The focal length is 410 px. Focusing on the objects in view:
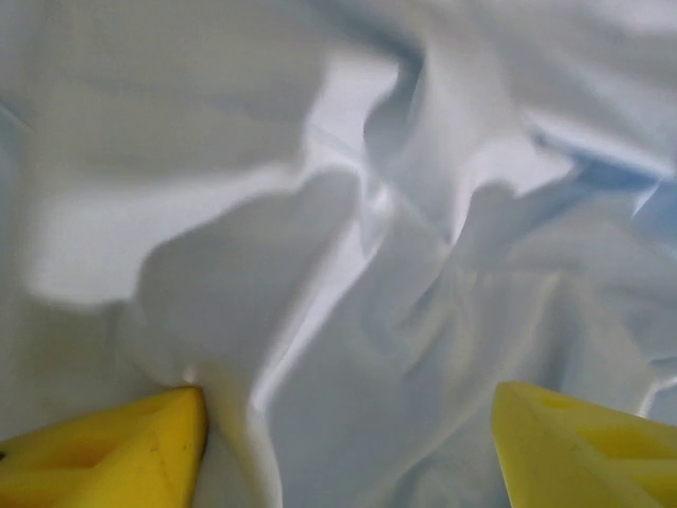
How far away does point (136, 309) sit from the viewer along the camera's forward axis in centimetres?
10.0

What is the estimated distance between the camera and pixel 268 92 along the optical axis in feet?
0.396

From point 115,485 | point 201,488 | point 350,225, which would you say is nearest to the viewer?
point 115,485

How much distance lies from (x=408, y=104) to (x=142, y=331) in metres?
0.100

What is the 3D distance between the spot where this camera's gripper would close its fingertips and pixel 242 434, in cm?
2.7

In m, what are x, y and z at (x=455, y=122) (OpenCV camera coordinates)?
(0.035, -0.041, 0.128)

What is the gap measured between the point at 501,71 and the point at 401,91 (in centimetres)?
4.4

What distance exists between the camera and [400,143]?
5.00 inches

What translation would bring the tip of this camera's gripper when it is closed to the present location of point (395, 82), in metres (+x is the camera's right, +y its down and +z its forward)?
(0.015, -0.088, 0.035)

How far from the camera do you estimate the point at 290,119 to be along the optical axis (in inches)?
4.64

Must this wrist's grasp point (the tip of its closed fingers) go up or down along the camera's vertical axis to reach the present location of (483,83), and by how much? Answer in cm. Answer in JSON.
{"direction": "up", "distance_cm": 9.3}

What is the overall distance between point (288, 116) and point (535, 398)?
9.4 centimetres

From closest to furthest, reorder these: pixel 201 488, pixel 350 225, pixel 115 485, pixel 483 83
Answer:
pixel 115 485 < pixel 201 488 < pixel 350 225 < pixel 483 83

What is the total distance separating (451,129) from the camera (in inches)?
5.02

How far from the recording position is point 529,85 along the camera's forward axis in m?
0.150

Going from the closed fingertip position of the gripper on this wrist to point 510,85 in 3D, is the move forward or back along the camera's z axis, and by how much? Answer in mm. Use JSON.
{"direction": "forward", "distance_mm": 52}

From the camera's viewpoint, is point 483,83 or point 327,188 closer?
point 327,188

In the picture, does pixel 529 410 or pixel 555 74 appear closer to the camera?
pixel 529 410

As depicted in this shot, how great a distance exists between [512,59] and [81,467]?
0.172 m

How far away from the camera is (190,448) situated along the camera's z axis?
0.086m

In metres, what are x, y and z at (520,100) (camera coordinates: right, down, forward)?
(0.064, -0.055, 0.146)

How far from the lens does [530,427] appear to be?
0.248 feet

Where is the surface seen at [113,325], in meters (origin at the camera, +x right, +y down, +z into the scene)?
(-0.056, 0.017, 0.100)

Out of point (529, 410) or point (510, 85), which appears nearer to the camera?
point (529, 410)

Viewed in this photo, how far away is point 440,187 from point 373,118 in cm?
3.0

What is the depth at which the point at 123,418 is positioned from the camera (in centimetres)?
7.5

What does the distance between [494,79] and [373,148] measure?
54 millimetres
